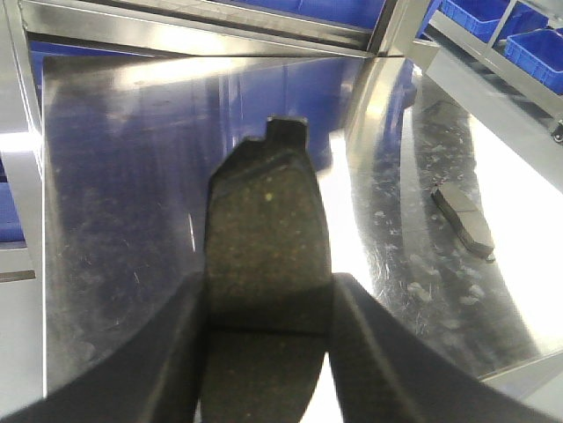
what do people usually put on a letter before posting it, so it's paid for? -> a postage stamp
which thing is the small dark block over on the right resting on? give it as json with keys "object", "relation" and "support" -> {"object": "small dark block", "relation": "on", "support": "shiny dark surface"}
Could you work out the distance between the shiny desk seen at (114, 220) and the point at (249, 337)? -> Straight line: 0.326 metres.
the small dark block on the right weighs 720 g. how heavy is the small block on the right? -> the small block weighs 720 g.
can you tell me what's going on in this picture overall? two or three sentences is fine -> the camera looks down past a gripper at a dark, glossy surface with bright reflections on it. a dark elongated shape sits between the blurry fingers, and a small block lies off to the right. there's metal framing at the far edge and some blue plastic baskets in the top right corner.
I'd like the distance from the camera to the shiny desk seen at (114, 220). -> Approximately 0.407 metres.
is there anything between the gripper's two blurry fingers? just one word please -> yes
